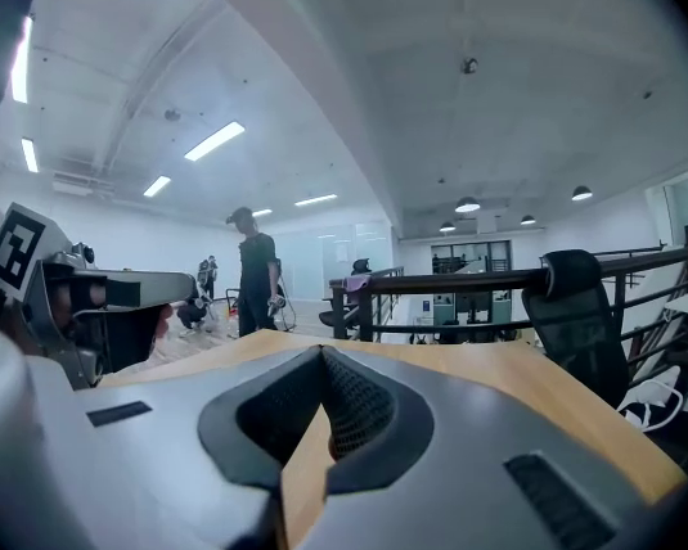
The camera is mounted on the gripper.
What's the depth of pixel (467, 175) in this frame? In centimetres, please. Just the number. 395
What's the depth of pixel (196, 91) in this frame? In centimetres, please. Just the number. 158
What's the depth of pixel (203, 167) in this frame? In centimetres, please. Just the number. 339
